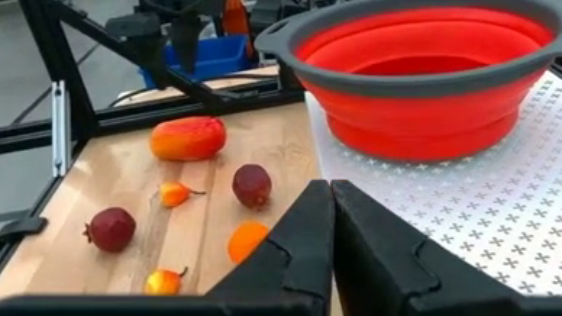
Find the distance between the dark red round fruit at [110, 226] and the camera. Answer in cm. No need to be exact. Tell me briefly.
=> The dark red round fruit at [110, 226] lies at roughly 50 centimeters from the camera.
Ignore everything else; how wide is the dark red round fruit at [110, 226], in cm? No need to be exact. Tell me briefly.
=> To grasp the dark red round fruit at [110, 226], the gripper must open about 5 centimeters.
